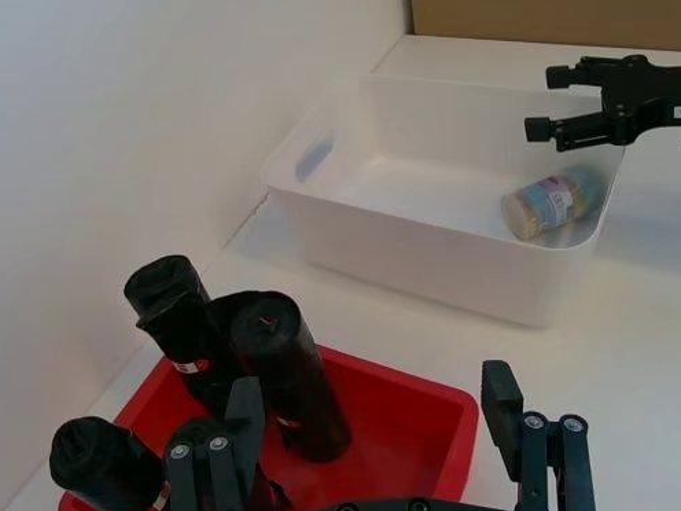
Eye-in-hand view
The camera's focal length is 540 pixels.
Before the grasp: does the white box fit within a 10 centimetres grip aperture? (Y/N)
N

Work out how long the white box is.
30.9 centimetres

What's the distance to the black roll at pixel [272, 341] from the camera position?
30.7 centimetres

